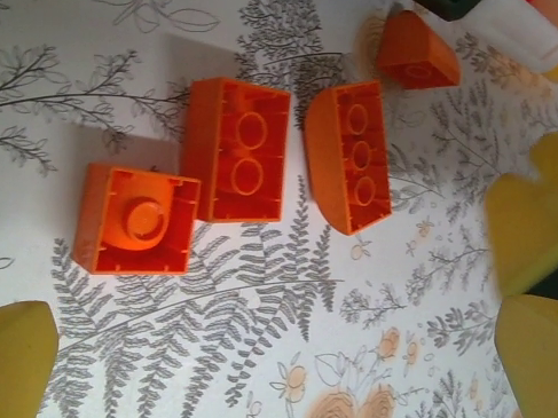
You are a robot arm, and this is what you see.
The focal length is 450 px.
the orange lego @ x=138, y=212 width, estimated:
0.036m.
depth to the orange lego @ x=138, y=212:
0.138m.
